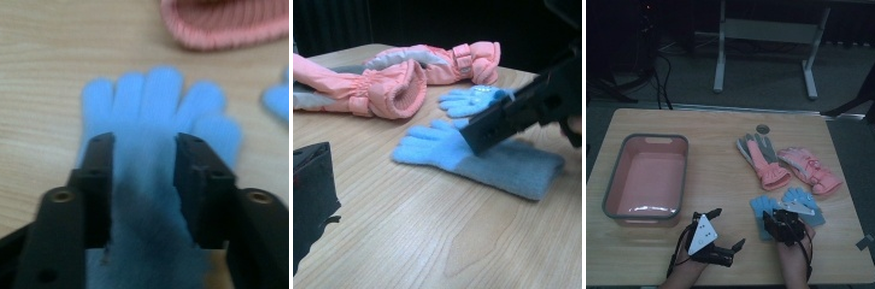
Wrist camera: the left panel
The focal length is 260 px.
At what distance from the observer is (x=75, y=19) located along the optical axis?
18.9 centimetres

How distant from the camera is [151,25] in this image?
0.590ft

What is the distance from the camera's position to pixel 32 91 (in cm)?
15.7

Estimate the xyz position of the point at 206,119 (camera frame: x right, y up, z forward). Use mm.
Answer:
(26, 10, 113)

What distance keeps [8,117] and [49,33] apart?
74mm

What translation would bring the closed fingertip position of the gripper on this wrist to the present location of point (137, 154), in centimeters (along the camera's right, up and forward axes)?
(0.0, 0.2, -0.7)

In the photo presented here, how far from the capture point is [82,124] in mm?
140

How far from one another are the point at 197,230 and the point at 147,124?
5.3 cm

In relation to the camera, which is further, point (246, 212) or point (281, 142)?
point (281, 142)

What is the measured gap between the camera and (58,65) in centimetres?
16.6

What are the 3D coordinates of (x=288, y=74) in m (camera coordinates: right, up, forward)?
(0.078, 0.038, 0.150)

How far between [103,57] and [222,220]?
0.425ft

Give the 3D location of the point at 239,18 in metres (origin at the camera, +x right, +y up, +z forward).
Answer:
(0.053, 0.071, 0.152)

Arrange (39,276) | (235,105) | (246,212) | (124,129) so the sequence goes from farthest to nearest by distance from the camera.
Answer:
(235,105)
(124,129)
(246,212)
(39,276)

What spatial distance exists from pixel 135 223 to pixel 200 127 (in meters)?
0.048

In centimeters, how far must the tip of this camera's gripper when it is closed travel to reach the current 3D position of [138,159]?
0.9

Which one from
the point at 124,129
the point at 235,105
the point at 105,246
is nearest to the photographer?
the point at 105,246

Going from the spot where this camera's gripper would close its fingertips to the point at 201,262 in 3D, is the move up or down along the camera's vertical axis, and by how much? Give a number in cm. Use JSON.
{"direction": "down", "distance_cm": 3.1}

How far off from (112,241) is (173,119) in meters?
0.057

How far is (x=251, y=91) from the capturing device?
149mm

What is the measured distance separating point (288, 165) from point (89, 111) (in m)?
0.097

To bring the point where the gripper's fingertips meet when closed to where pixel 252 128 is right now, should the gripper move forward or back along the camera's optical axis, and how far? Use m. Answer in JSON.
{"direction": "forward", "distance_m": 0.024}

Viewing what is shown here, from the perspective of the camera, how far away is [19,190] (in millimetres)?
125

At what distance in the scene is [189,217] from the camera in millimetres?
81

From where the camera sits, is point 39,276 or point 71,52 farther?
point 71,52

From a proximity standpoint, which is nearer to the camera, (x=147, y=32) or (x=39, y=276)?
(x=39, y=276)

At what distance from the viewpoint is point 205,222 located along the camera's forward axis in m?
0.075
